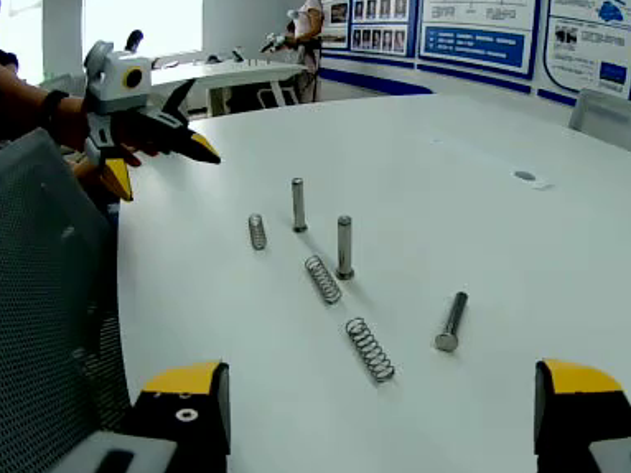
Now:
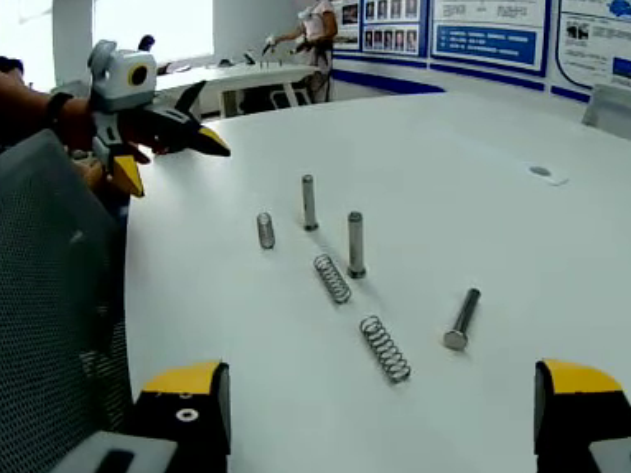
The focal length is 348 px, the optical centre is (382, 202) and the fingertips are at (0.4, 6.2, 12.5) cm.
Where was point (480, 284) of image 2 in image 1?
[468, 287]
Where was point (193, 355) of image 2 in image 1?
[192, 355]
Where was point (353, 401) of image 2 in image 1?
[345, 402]
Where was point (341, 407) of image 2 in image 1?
[333, 407]
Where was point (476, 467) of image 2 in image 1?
[467, 466]
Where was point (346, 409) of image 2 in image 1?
[338, 409]
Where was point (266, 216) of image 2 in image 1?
[257, 218]
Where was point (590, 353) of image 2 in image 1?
[584, 354]
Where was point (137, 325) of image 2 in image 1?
[133, 325]
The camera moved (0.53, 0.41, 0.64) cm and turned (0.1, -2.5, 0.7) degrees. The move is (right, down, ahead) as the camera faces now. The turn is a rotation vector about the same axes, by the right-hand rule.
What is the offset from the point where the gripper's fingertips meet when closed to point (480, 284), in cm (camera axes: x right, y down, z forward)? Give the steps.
Match in image 1: (468, 287)
Lens distortion: small
With the camera's turn undone = (468, 287) rotated by (-0.1, 2.5, -0.7) degrees = (485, 287)
Parallax in x = 485 - 480 = 5 px, too small to triangulate
Estimated depth ≈ 28.9 cm
Right of the camera ≈ 8.5 cm
Down from the camera ≈ 7.1 cm
From the fingertips = (right, down, depth) - fingertips = (8.5, 7.1, 28.9) - (0.4, 6.2, 12.5) = (8.1, 0.9, 16.4) cm
Between the fingers? no
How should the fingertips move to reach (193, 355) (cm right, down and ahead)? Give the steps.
Match in image 1: (192, 355)
Lens distortion: too large to triangulate
Estimated depth ≈ 20.2 cm
Right of the camera ≈ -13.3 cm
Down from the camera ≈ 10.8 cm
From the fingertips = (right, down, depth) - fingertips = (-13.3, 10.8, 20.2) - (0.4, 6.2, 12.5) = (-13.7, 4.6, 7.7) cm
Between the fingers? no
